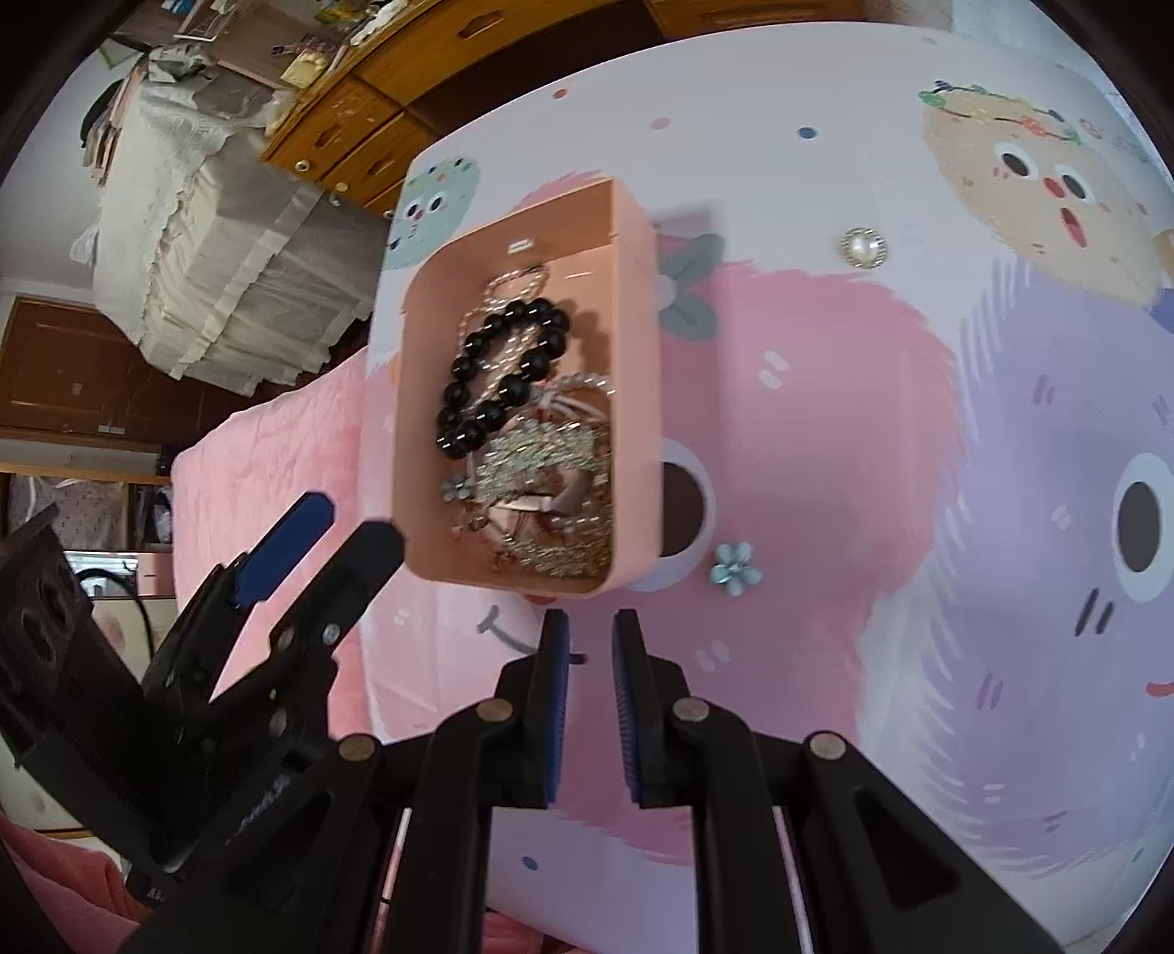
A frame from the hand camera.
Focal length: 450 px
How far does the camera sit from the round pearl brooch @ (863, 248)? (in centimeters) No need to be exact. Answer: 15 cm
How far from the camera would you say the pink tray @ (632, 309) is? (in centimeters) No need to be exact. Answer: 17 cm
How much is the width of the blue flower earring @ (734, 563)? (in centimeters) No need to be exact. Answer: 2 cm
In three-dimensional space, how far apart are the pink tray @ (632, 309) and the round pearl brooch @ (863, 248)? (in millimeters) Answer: 114 mm
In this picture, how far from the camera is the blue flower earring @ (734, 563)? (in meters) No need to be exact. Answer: 0.18 m
